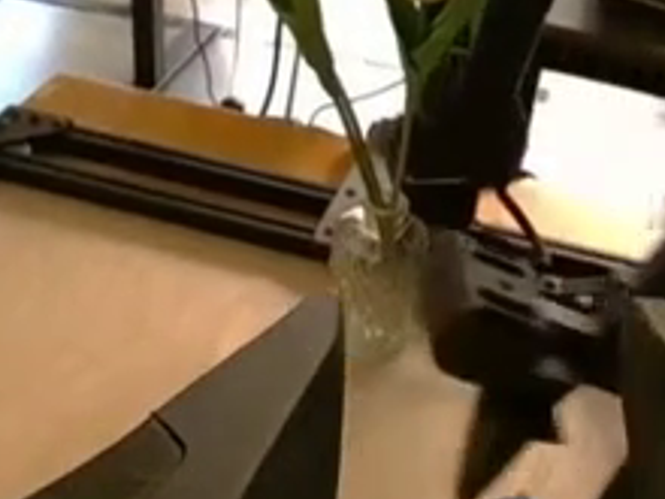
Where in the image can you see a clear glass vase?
[370,279]

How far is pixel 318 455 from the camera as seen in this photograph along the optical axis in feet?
0.290

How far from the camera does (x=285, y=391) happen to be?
81 millimetres

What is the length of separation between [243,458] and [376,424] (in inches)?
22.13

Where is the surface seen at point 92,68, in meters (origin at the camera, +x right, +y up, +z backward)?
(-0.620, 0.473, -2.537)

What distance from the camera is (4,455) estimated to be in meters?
0.580

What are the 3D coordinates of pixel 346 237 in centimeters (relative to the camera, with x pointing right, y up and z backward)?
(1.0, 0.9, -65.4)

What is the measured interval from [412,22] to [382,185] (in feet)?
0.555

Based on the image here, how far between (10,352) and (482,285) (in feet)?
1.410

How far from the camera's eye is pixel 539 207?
2.621 feet

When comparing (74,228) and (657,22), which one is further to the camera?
(657,22)

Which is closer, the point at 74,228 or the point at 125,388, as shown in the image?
the point at 125,388

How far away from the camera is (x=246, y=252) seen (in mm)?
742

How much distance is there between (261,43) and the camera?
2652 mm

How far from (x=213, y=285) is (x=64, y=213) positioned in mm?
140

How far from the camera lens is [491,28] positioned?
1.786 ft

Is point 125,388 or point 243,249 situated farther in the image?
point 243,249

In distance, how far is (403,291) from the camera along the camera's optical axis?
65.9 centimetres
